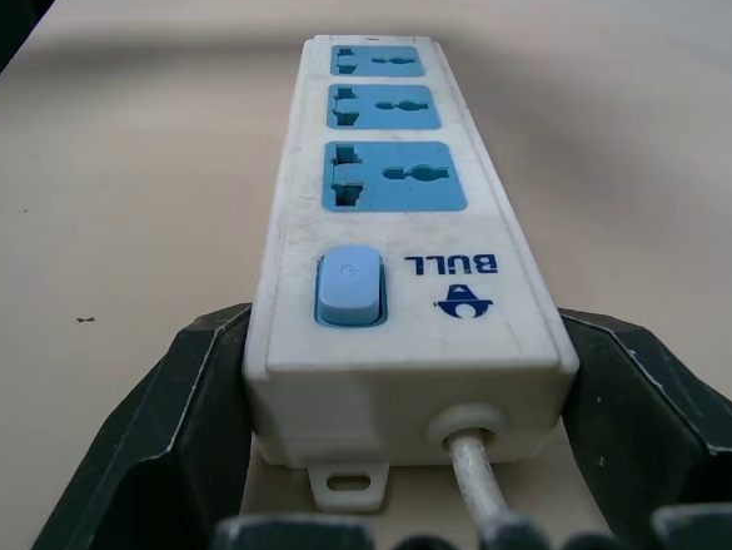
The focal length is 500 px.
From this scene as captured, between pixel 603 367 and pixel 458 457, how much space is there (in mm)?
27

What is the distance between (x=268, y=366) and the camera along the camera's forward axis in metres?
0.07

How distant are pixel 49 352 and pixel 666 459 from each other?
0.389 feet

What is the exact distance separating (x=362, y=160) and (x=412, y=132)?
0.02 metres

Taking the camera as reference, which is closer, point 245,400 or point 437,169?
point 245,400

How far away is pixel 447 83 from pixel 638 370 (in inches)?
4.79

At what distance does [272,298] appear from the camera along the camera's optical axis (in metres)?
0.09

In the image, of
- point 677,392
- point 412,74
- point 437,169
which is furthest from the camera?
point 412,74

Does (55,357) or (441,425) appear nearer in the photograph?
(441,425)

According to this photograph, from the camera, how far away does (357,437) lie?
86mm

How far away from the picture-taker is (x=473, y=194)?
11.1 cm

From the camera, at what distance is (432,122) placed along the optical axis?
140mm

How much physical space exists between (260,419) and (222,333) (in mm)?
16

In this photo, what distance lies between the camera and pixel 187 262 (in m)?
0.14

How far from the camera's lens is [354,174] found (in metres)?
0.12

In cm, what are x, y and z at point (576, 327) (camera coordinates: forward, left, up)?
(8.3, -3.5, -0.9)

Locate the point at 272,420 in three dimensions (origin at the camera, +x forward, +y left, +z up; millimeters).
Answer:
(82, 16, -24)

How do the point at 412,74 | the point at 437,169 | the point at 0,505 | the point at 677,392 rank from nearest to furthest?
the point at 677,392 → the point at 0,505 → the point at 437,169 → the point at 412,74

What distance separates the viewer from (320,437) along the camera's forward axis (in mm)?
85

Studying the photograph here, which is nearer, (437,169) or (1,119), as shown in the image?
(437,169)

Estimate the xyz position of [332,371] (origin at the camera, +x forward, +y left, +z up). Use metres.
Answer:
(0.075, 0.005, -0.015)

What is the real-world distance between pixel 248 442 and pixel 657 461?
61 mm

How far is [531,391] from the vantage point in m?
0.08
